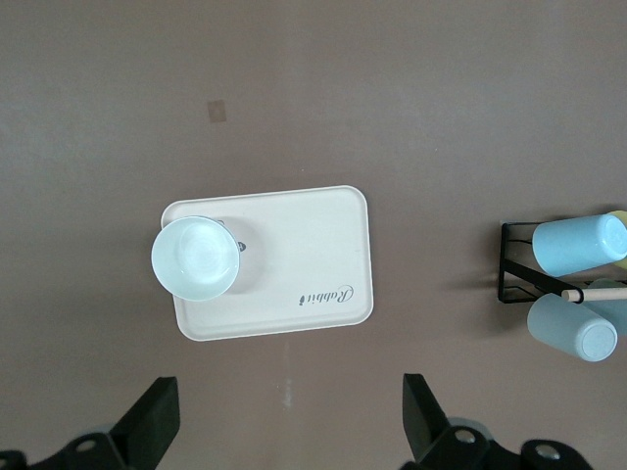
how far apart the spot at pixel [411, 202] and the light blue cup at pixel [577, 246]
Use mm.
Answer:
222 mm
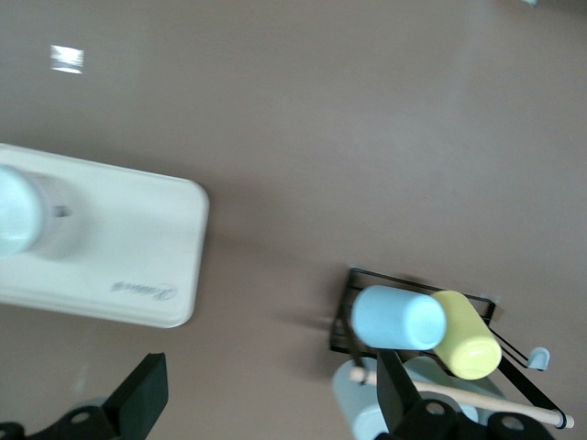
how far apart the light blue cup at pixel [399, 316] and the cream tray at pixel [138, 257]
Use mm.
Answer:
364 mm
